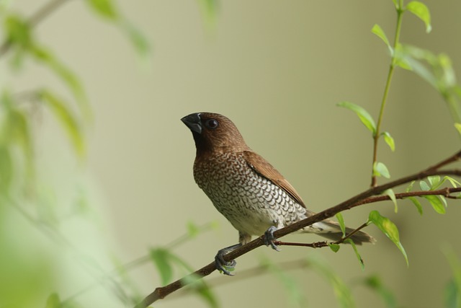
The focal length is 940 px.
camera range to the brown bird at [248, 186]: 537 millimetres
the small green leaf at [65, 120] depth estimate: 413 millimetres
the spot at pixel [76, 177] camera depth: 554 millimetres
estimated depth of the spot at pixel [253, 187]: 540 millimetres
